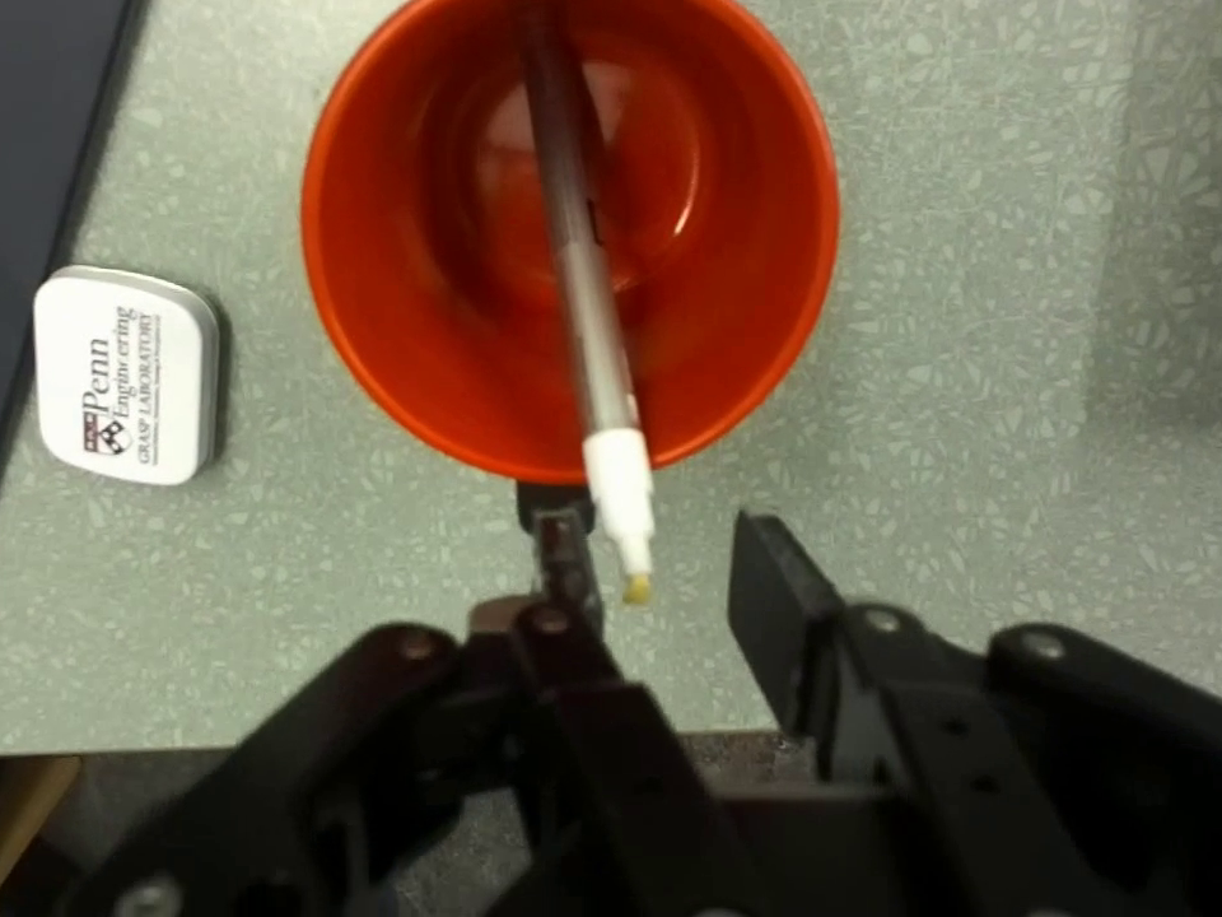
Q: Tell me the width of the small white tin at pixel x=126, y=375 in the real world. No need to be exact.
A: 5 cm or so.
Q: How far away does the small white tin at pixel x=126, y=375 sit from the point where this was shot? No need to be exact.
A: It's about 26 cm away.
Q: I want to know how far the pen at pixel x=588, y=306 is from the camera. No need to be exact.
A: Roughly 17 cm from the viewpoint.
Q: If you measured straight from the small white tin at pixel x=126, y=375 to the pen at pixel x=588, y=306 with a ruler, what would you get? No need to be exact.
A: Approximately 15 cm.
